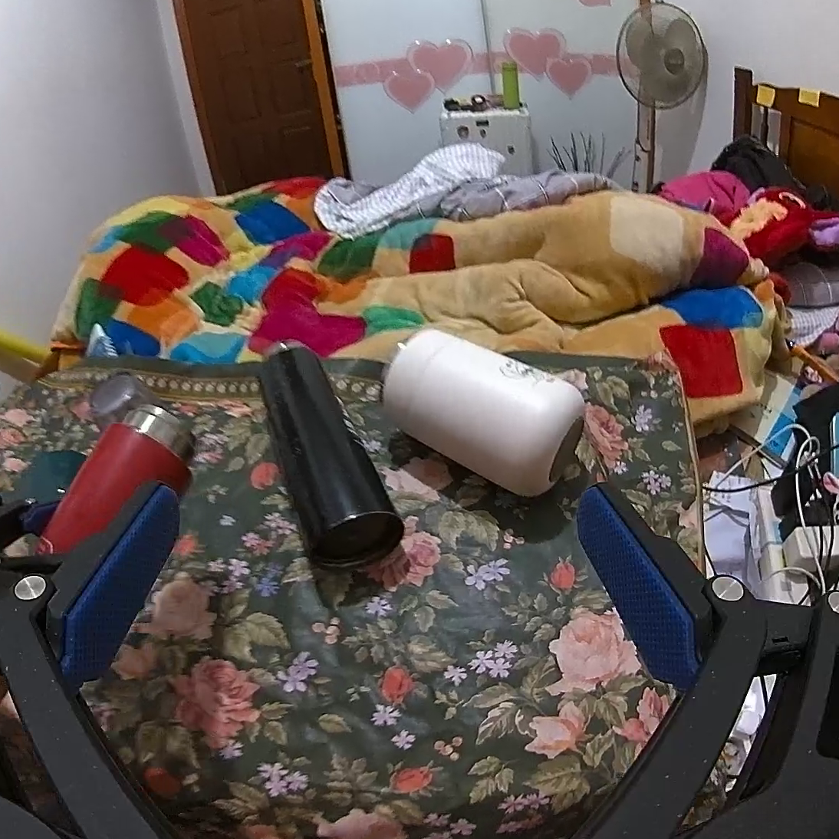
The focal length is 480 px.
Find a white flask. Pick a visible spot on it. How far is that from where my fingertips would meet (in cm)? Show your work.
Where the fingertips would meet: pixel (377, 486), depth ≈ 12.9 cm
White flask: pixel (489, 416), depth ≈ 28.7 cm
Ahead = object depth - fingertip depth = 28.7 - 12.9 = 15.8 cm
Right of the fingertips ≈ 7.1 cm
Down from the fingertips ≈ 0.1 cm
Straight-line distance = √(ahead² + right² + down²) = √(15.8² + 7.1² + 0.1²) = 17.3 cm
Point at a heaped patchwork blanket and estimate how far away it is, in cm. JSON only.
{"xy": [389, 278], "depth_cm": 76.2}
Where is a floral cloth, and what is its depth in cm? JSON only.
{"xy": [389, 676], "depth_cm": 22.7}
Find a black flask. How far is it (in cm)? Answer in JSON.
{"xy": [324, 462], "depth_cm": 29.4}
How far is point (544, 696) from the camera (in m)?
0.199
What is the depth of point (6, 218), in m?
1.209
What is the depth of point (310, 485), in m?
0.285
